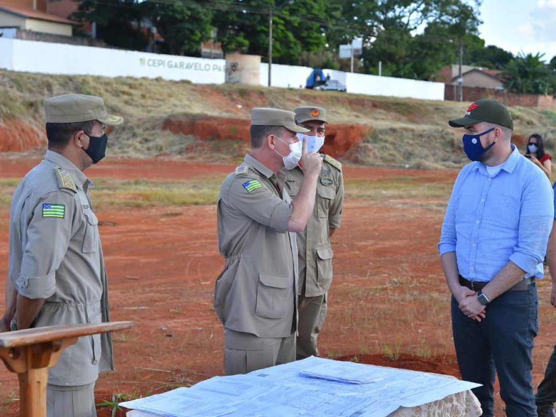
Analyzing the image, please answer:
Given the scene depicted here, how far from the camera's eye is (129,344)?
23.8 ft

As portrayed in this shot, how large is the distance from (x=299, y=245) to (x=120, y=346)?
2.69m

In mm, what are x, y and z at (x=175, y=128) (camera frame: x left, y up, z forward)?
(4936, 3858, 35033)

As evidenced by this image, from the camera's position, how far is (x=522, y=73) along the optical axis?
244ft

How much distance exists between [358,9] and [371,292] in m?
66.4

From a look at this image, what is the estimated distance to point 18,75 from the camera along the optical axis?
37.7m

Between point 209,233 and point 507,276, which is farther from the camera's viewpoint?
point 209,233

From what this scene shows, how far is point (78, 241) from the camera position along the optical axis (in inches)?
135

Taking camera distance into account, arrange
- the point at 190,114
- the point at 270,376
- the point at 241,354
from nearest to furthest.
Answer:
the point at 270,376
the point at 241,354
the point at 190,114

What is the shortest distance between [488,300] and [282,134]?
1.47 m

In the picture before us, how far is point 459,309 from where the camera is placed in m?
4.28

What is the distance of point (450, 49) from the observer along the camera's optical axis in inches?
2840

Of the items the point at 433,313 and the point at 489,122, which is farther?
the point at 433,313

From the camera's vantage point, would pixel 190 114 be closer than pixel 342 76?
Yes

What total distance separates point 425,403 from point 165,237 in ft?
35.8

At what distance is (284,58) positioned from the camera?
60937mm

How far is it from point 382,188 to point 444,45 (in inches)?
2068

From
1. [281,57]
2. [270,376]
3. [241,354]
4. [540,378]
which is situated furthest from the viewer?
[281,57]

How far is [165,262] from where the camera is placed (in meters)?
11.4

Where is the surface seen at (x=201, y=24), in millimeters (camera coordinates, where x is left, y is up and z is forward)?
(5485, 13191, 51984)

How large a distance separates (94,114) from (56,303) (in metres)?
0.93

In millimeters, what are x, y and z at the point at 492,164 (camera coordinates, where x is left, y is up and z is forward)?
(-1248, 255, 4193)

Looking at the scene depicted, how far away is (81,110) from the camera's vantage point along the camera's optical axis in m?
3.54
